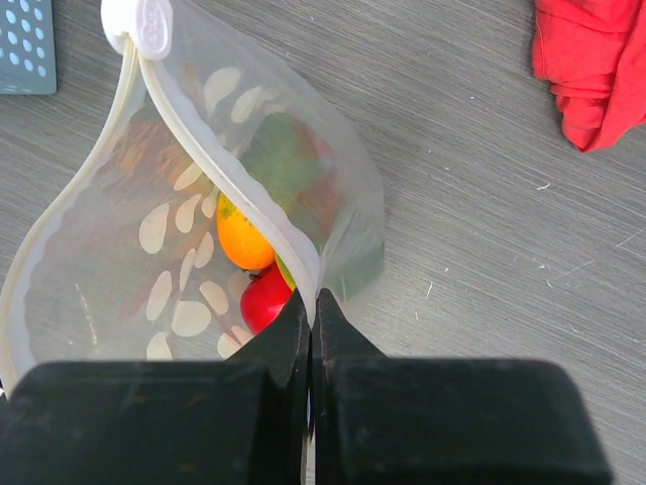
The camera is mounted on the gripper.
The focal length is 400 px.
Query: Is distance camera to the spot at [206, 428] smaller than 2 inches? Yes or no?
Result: Yes.
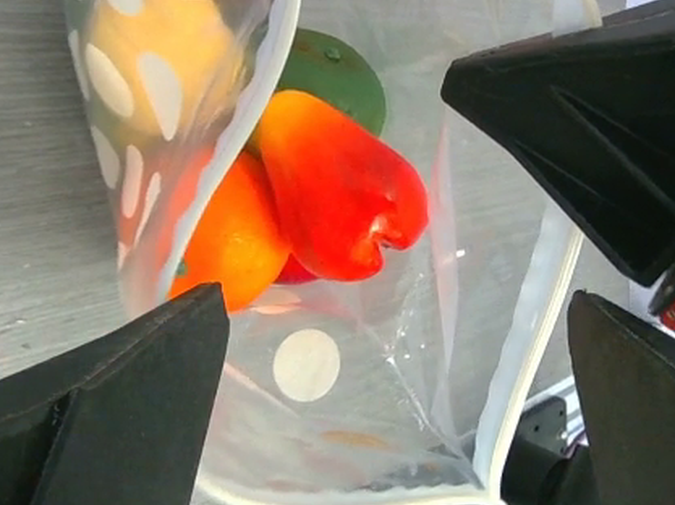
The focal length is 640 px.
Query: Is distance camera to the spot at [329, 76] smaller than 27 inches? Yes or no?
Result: Yes.
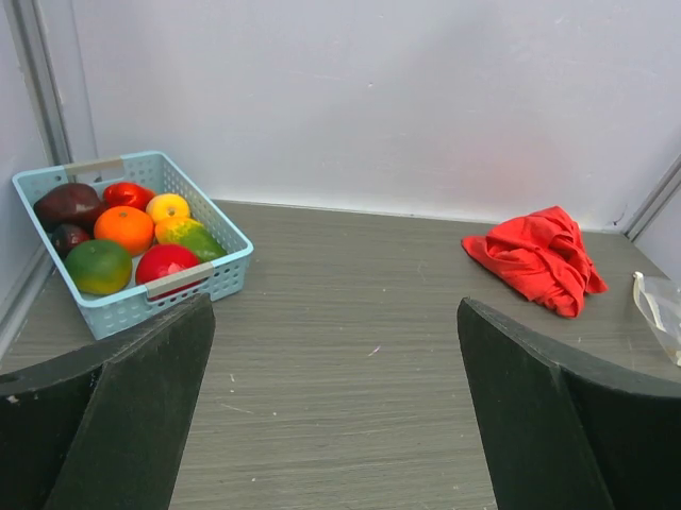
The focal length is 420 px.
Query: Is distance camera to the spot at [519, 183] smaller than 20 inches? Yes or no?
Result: No.
